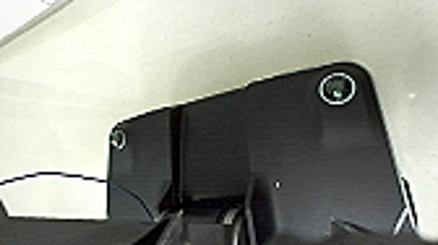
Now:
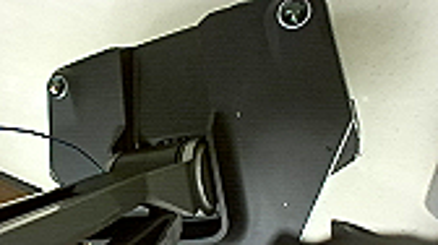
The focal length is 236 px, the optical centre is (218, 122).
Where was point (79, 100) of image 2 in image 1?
[134, 152]
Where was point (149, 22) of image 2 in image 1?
[198, 72]
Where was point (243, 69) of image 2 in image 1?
[285, 140]
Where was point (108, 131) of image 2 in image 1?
[156, 185]
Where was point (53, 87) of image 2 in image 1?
[113, 140]
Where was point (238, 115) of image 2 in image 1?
[277, 186]
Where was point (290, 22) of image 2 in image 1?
[333, 97]
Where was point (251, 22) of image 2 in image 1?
[293, 94]
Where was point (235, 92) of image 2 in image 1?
[276, 163]
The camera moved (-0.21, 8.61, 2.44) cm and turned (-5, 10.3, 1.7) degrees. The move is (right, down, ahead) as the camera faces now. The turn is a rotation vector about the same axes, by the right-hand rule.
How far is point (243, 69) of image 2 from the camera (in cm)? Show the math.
Match in image 1: (285, 140)
Lens distortion: small
Corrected for the turn = (285, 140) rotated by (5, -10.3, -1.7) degrees = (241, 118)
Shift in y = 118 - 69 = 49 px
Pixels from centre = 118 - 122 = -4 px
Depth = (focal length · move down - pixels from centre · move ahead) / shift = (236 · 8.61 - (-4) · 2.44) / 49 = (2031.96 - (-9.76)) / 49 = 2041.72 / 49 = 41.7 cm
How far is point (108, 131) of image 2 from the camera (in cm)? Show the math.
Match in image 1: (156, 185)
Lens distortion: small
Corrected for the turn = (156, 185) rotated by (5, -10.3, -1.7) degrees = (111, 169)
Shift in y = 169 - 131 = 38 px
Pixels from centre = 169 - 122 = 47 px
Depth = (focal length · move down - pixels from centre · move ahead) / shift = (236 · 8.61 - 47 · 2.44) / 38 = (2031.96 - 114.68) / 38 = 1917.28 / 38 = 50.5 cm
